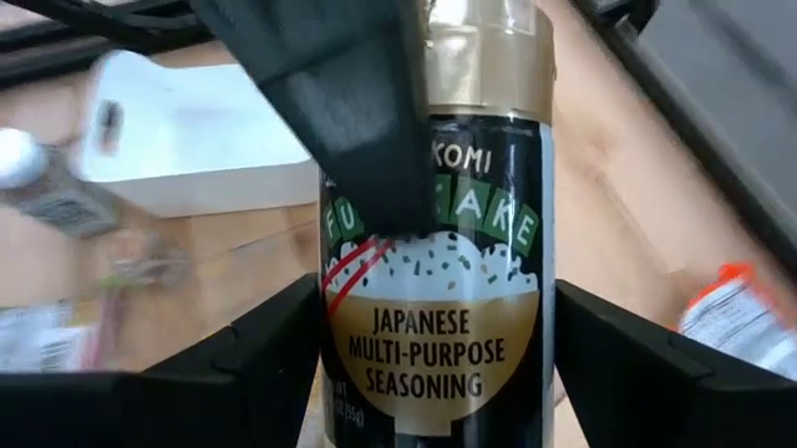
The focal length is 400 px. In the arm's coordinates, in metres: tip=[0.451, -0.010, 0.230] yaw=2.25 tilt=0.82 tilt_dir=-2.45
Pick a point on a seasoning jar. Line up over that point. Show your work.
Seasoning jar: at (435, 310)
Spot straight below the gripper: (438, 295)
Offset right in the image ≈ -0.004 m
Offset up in the image ≈ -0.012 m
Image right, in the arm's axes = (cos(yaw), sin(yaw)) = (cos(2.25), sin(2.25)) = (-0.628, 0.778)
Image up, in the arm's axes = (-sin(yaw), cos(yaw)) = (-0.778, -0.628)
Move = offset right * image right + offset up * image up = -0.004 * (-0.628, 0.778) + (-0.012) * (-0.778, -0.628) = (0.012, 0.004) m
New position = tip + move = (0.451, -0.010) + (0.012, 0.004) = (0.463, -0.006) m
Length of the move = sqrt(0.012^2 + 0.004^2) = 0.013 m
Lined up already (within 0.02 m)? 0.013 < 0.02, so yes
